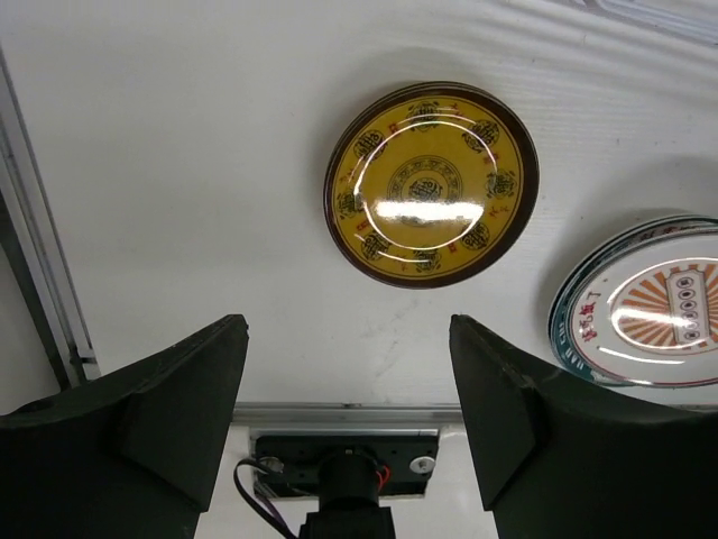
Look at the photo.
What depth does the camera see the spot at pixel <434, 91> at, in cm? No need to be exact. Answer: 27cm from the camera.
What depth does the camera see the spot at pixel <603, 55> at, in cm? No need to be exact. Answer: 29cm from the camera.
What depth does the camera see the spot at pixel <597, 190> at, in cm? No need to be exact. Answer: 34cm from the camera.
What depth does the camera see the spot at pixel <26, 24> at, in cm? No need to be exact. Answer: 26cm from the camera.
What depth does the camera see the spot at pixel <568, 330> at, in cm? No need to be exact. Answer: 40cm from the camera.
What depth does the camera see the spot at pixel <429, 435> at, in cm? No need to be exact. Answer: 48cm from the camera.
